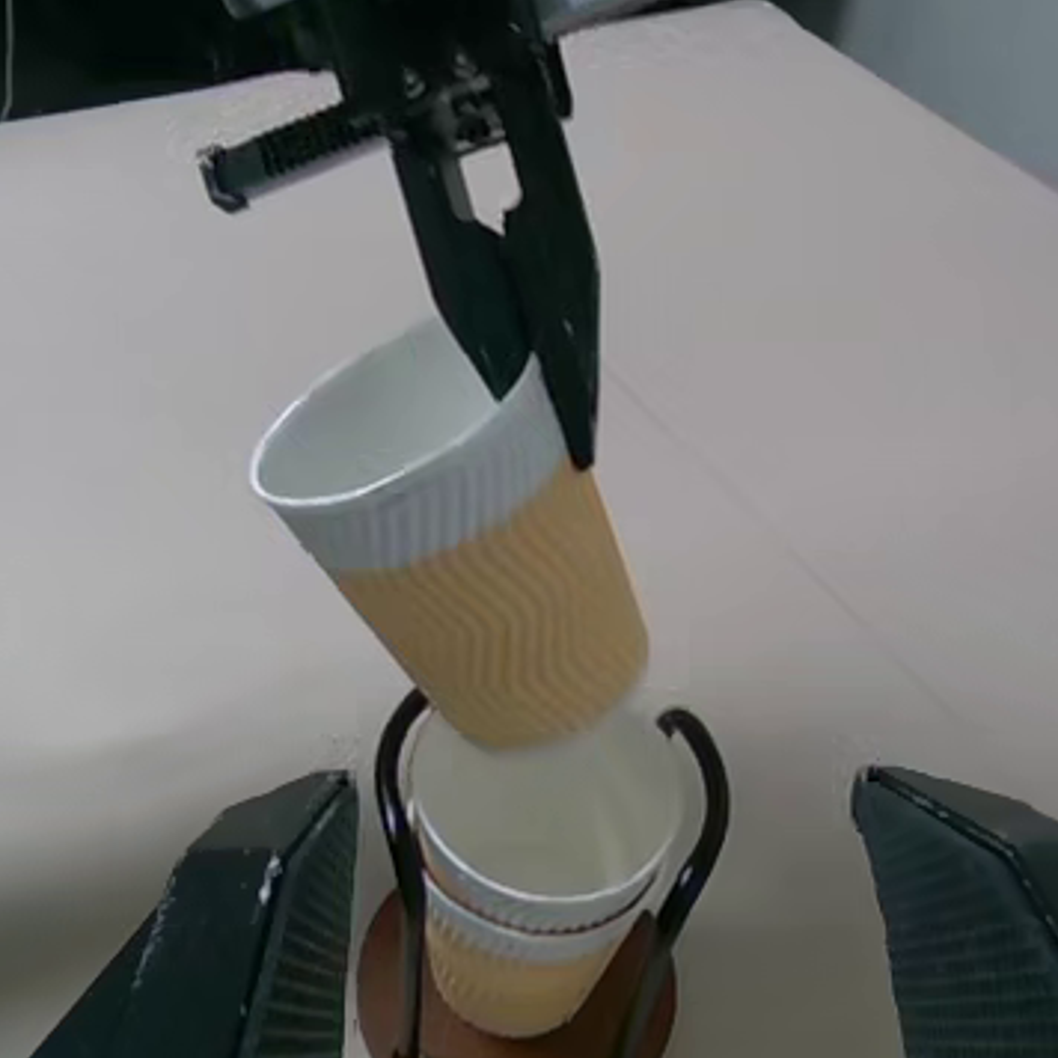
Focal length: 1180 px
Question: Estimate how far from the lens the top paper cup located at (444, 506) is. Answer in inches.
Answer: 9 inches

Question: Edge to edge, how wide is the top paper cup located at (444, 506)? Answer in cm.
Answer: 5 centimetres

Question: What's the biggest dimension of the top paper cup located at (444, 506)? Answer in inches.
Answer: 4 inches

